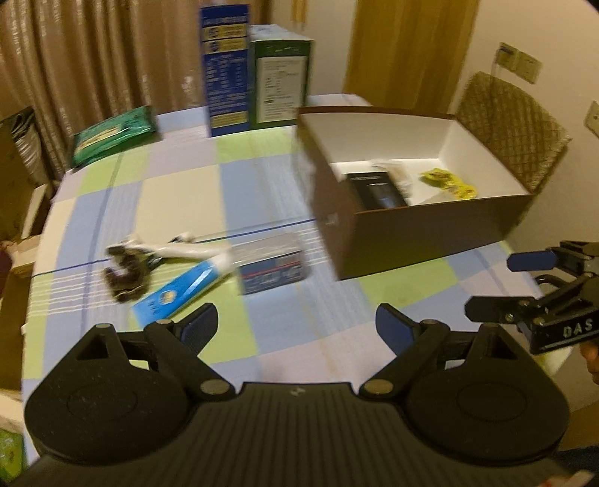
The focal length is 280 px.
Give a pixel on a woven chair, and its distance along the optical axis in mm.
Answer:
(513, 124), 619 mm

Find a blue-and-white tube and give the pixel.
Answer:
[184, 289]

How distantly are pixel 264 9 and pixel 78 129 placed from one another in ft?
3.873

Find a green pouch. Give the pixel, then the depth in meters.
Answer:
(116, 133), 0.466 meters

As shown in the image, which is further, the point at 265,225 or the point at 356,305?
the point at 265,225

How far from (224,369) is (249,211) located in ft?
0.760

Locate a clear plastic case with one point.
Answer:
(273, 266)

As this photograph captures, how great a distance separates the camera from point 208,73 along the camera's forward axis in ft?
1.416

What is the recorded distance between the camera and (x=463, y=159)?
1.561ft

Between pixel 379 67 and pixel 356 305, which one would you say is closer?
pixel 356 305

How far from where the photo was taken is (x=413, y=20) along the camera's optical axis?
0.590 m

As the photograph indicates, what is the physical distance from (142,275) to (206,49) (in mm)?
394

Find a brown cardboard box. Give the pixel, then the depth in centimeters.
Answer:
(419, 240), 31.8 centimeters

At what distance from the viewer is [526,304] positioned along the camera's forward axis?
0.399ft

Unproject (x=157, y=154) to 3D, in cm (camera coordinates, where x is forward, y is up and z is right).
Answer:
(49.6, 17.4, -28.2)

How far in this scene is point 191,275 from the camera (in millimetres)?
311

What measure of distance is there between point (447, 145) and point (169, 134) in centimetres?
60.7

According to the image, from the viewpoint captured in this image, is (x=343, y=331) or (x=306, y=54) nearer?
(x=343, y=331)

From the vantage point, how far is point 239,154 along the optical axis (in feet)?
1.652

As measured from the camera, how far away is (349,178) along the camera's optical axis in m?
0.406

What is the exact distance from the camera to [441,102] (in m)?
0.882

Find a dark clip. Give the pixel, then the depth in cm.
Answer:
[124, 277], 28.6 cm

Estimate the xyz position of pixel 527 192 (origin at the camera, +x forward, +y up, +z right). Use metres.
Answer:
(0.338, 0.078, 0.376)
